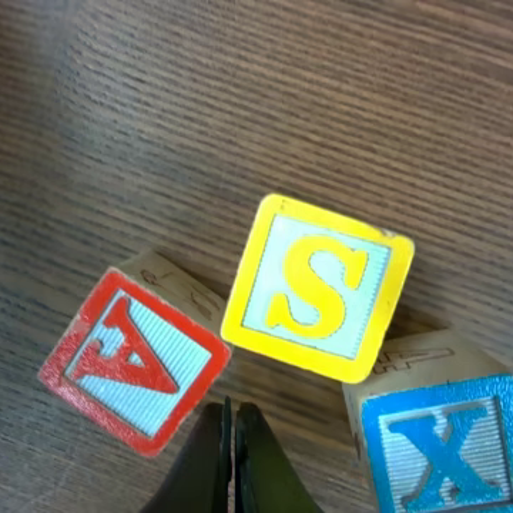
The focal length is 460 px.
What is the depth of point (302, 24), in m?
0.109
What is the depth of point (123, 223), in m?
0.118
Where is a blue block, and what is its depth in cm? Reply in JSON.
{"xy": [443, 429], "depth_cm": 8.7}
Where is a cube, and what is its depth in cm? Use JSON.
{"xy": [324, 264], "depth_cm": 8.5}
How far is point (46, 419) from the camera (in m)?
0.127
